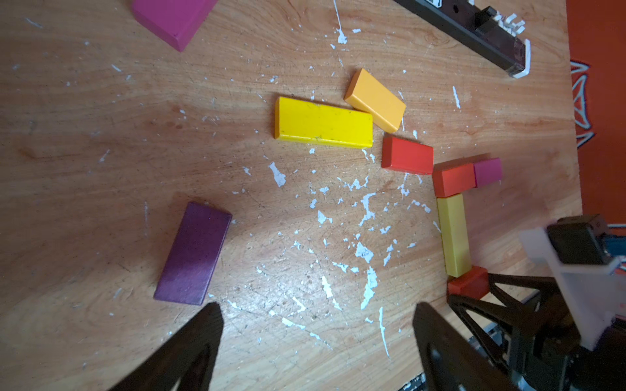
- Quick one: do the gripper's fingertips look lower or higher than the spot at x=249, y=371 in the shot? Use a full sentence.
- The gripper's fingertips are higher in the shot.
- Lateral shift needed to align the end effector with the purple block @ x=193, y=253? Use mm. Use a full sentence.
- The side offset from the fingertips to the purple block @ x=193, y=253 works out to 80 millimetres left.
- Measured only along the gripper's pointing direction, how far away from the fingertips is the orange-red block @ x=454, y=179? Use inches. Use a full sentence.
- Ignoring sideways offset, the orange-red block @ x=454, y=179 is ahead of the fingertips along the gripper's pointing direction by 6.7 inches.
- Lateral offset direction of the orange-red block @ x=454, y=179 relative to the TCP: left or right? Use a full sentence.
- With respect to the fingers, the orange-red block @ x=454, y=179 is located on the right.
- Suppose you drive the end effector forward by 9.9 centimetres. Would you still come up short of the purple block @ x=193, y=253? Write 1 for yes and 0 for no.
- 0
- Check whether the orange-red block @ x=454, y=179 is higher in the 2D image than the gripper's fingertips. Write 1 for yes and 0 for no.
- 1.
